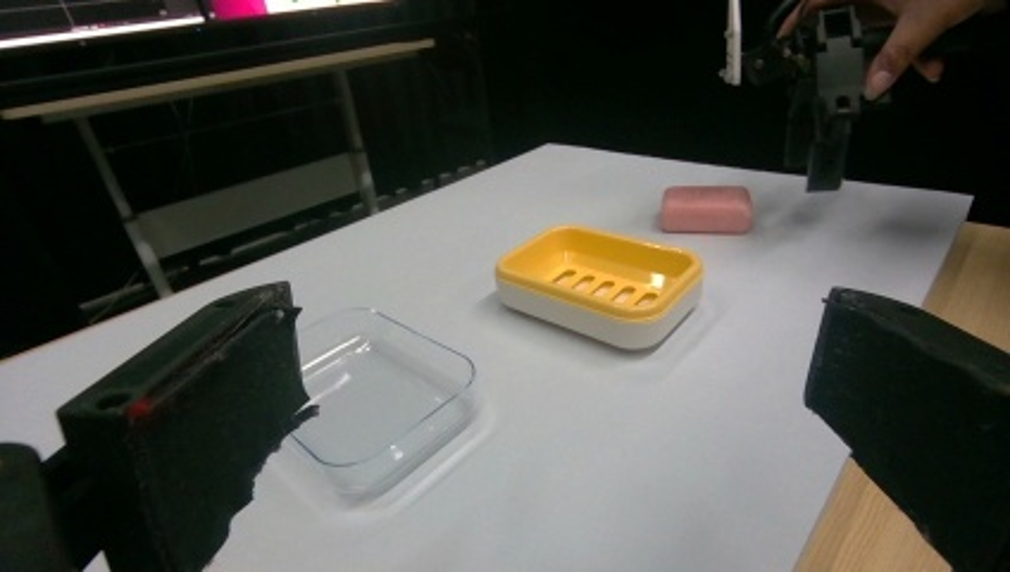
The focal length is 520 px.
If one were laid flat on top of the other, which could end up completely hidden from above, the pink soap bar or the yellow soap dish at (611, 284)? -> the pink soap bar
Should someone behind the camera, looking the same way, grab the pink soap bar with their left or right hand if they want to reach across their body? -> left
Which should you avoid if you want the smaller object, the yellow soap dish at (611, 284) or the pink soap bar? -> the yellow soap dish
